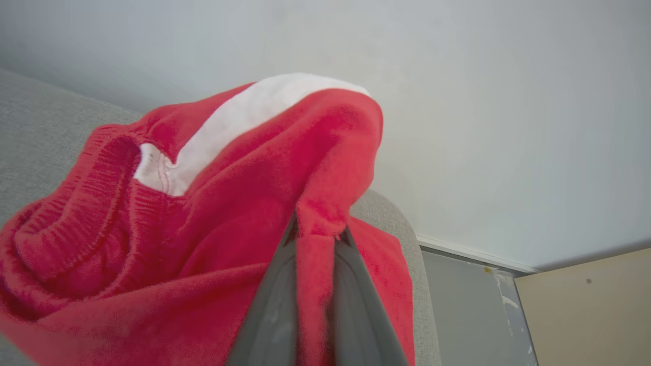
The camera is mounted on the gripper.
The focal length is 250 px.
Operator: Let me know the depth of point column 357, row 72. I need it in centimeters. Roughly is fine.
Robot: 30
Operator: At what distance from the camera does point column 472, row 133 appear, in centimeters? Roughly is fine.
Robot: 36
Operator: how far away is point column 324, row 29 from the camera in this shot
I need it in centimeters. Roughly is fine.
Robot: 26
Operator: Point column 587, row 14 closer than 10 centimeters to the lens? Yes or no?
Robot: no
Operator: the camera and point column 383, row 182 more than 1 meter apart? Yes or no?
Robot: no
